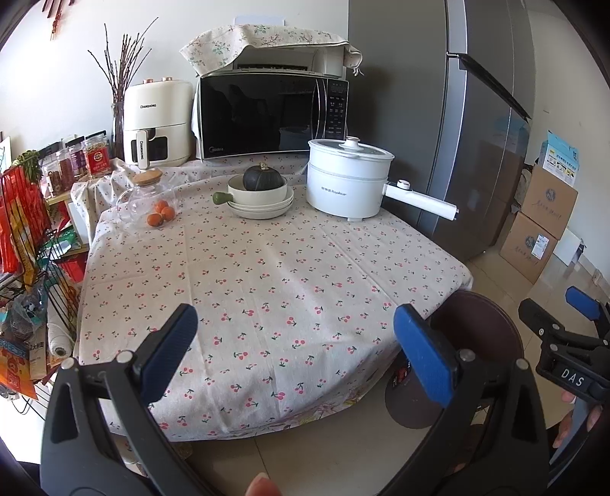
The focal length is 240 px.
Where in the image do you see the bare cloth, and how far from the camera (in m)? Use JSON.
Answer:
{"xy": [267, 274], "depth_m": 0.411}

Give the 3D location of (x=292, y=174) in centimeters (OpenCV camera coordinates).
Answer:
(-0.8, -21.8, 75.8)

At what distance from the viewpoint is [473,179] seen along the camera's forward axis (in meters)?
0.581

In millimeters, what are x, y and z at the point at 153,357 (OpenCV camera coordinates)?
(-51, 42, 65)

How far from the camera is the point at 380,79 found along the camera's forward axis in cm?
66.6

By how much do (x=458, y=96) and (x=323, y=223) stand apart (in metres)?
0.521

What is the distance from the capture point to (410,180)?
0.684 metres

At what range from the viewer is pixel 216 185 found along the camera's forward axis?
67.0cm

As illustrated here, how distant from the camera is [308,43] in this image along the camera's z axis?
45.9cm

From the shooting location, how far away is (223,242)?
48.0 centimetres

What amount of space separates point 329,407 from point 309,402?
144mm

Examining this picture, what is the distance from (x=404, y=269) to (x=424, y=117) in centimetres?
47.8

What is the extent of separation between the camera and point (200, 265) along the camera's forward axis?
0.415 meters

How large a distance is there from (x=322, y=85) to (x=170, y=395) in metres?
0.778

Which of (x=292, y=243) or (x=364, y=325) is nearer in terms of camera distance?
(x=364, y=325)

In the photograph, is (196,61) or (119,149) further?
(119,149)

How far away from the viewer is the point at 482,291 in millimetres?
766

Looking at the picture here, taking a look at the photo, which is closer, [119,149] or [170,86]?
[170,86]
